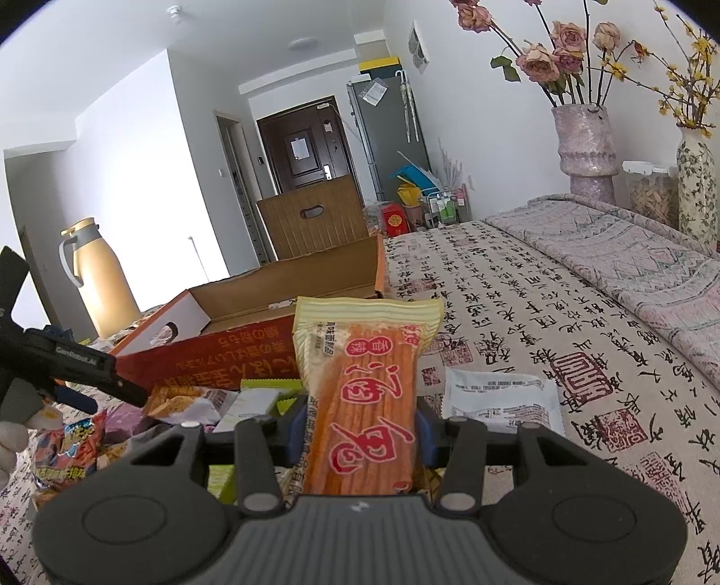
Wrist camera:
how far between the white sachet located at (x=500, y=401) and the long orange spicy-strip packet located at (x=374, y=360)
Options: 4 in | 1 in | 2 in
4 in
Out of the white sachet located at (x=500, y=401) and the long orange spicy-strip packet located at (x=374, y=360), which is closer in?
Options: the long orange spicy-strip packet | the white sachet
the long orange spicy-strip packet
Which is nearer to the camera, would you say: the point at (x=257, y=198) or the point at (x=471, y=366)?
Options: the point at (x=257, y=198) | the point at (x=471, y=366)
the point at (x=471, y=366)
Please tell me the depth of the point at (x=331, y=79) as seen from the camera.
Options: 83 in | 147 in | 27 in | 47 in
147 in
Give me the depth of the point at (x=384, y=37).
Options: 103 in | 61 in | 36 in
103 in
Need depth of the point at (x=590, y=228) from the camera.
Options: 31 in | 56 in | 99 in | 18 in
18 in
